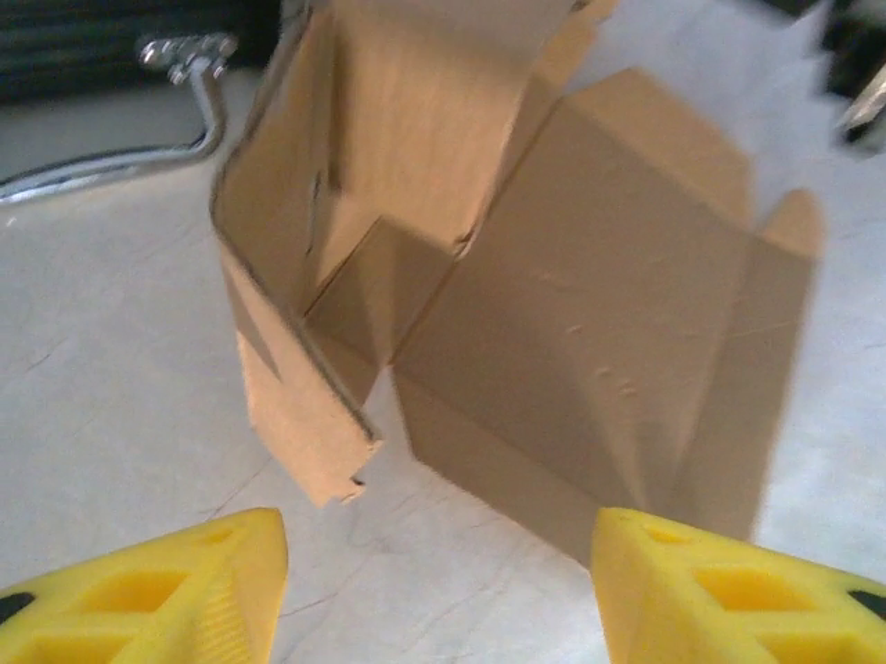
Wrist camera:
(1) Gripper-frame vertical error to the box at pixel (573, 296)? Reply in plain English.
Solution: In the gripper frame, the vertical correction needed to align with the box at pixel (573, 296) is 2.8 cm down.
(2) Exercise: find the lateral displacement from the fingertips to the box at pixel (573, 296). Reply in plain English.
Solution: I need to move sideways to line up with the box, and the move is 6.7 cm to the right.
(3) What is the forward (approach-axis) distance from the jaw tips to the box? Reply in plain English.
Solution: Projected onto the approach axis, the distance from the fingertips to the box comes to 17.9 cm.
